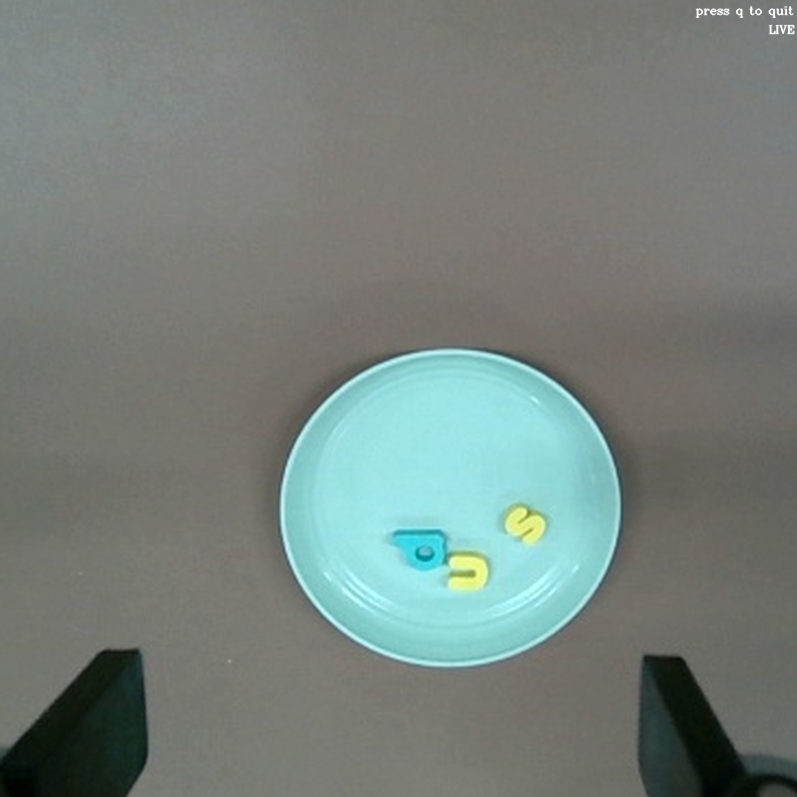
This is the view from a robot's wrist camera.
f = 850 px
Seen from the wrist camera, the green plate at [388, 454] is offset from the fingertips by 2.6 centimetres left.
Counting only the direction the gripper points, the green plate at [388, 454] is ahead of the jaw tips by 33.9 centimetres.
